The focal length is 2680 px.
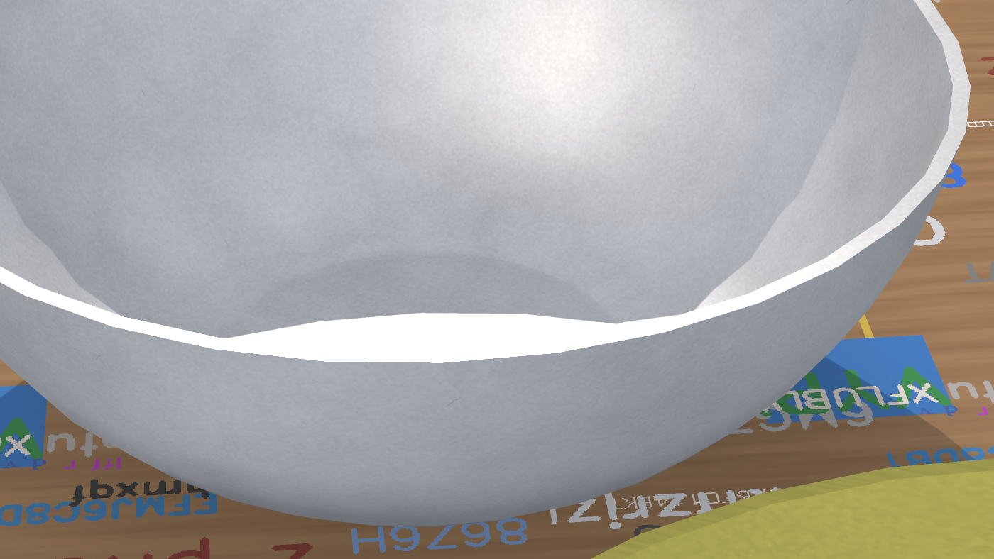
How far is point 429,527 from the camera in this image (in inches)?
18.42

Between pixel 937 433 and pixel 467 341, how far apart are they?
90 millimetres

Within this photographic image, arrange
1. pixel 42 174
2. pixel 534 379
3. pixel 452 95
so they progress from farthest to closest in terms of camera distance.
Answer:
pixel 452 95
pixel 42 174
pixel 534 379

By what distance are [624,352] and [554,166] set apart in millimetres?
155

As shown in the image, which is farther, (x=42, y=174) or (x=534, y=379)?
(x=42, y=174)

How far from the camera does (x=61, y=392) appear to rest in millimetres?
426

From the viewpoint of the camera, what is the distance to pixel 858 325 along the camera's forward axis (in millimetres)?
523

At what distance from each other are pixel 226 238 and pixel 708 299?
98mm

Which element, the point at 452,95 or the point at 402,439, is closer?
the point at 402,439

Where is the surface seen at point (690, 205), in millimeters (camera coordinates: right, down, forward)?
(38, -15, 530)

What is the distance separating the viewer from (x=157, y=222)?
527 mm

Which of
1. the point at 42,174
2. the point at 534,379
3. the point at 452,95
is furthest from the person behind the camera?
the point at 452,95

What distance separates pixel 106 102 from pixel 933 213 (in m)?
0.172

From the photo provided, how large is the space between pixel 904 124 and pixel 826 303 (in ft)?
0.255

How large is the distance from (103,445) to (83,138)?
0.068 m

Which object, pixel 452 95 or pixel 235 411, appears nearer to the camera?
pixel 235 411

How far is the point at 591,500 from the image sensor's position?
1.557ft

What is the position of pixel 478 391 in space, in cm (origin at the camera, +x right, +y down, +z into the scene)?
(-0.3, 1.7, 39.5)

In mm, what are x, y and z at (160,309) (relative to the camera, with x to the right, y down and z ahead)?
(-65, 6, 515)

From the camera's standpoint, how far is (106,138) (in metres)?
0.527

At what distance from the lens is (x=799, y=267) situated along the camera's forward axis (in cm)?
49.7

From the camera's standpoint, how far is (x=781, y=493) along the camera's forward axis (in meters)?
0.401

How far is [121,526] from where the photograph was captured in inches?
18.44
